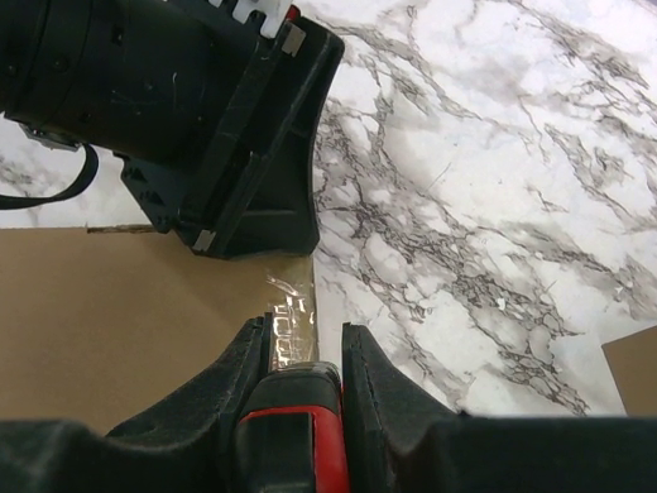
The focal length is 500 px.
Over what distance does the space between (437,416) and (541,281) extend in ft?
0.97

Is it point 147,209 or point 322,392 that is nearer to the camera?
point 322,392

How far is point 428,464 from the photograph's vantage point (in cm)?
3.9

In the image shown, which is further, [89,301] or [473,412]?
[473,412]

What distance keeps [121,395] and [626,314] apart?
323mm

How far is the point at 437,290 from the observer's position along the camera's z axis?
33.6 centimetres

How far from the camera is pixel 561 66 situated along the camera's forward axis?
410mm

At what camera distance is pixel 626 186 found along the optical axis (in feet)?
1.22

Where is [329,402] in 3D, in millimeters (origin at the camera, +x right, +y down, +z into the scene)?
(0, 29, 92)

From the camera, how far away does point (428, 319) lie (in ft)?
1.08

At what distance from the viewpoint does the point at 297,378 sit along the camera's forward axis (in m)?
0.10

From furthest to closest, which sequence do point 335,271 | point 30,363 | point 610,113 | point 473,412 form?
1. point 610,113
2. point 335,271
3. point 473,412
4. point 30,363

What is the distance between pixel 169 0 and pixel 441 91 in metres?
0.25

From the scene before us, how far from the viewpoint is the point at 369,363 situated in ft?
0.34

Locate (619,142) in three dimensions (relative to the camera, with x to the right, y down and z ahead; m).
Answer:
(0.228, -0.082, 0.386)

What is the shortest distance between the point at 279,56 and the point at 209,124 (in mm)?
34

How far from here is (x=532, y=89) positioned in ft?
1.31

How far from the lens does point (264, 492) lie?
7.1cm

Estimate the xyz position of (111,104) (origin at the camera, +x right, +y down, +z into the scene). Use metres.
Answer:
(-0.068, -0.045, 0.158)

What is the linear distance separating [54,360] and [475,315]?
252 mm

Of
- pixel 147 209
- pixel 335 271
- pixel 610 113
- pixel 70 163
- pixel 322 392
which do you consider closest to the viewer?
pixel 322 392

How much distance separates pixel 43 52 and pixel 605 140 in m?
0.39

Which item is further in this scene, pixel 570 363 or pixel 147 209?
pixel 570 363
